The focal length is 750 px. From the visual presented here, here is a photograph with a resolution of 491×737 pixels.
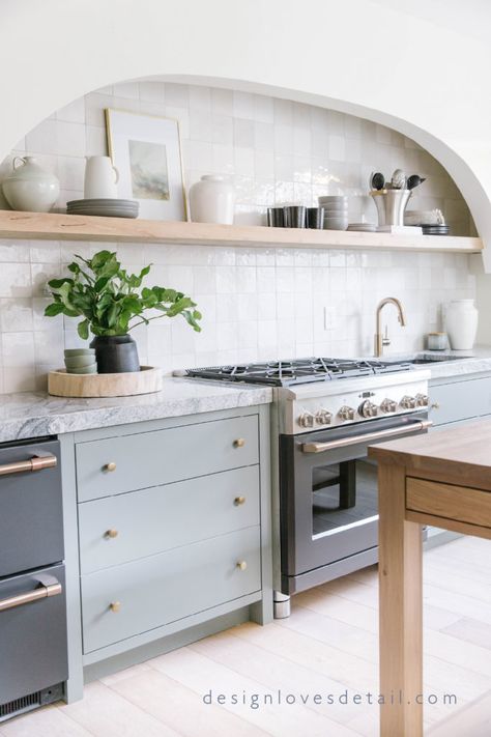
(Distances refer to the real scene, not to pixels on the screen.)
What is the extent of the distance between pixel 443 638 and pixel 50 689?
4.48 feet

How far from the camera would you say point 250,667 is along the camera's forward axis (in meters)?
2.51

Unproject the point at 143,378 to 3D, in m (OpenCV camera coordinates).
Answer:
(-0.36, 0.04, 2.65)

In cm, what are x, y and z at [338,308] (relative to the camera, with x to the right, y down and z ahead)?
(49, -32, 395)

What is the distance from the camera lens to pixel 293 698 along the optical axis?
2307 mm

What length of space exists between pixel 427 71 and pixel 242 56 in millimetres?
1215

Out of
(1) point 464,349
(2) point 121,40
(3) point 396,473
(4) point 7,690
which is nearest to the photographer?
(3) point 396,473

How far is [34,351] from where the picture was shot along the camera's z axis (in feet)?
9.50

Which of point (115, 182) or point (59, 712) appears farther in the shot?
point (115, 182)

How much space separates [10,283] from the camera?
2.82 m

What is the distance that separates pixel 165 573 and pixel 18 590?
0.53 meters

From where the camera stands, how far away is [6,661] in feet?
7.03

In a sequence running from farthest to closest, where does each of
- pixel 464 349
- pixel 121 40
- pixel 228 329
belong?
1. pixel 464 349
2. pixel 228 329
3. pixel 121 40

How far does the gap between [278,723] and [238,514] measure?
2.45 feet

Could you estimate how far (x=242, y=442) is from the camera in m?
2.71

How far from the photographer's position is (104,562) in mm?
2369

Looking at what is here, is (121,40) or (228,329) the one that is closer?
(121,40)

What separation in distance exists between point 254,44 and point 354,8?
2.04 ft

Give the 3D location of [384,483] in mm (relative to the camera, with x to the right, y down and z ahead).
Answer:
(333, 274, 1780)

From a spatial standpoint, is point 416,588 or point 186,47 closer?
point 416,588

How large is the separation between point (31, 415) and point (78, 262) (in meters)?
0.93

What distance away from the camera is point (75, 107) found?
2.97 meters

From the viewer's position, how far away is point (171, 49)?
2.86m
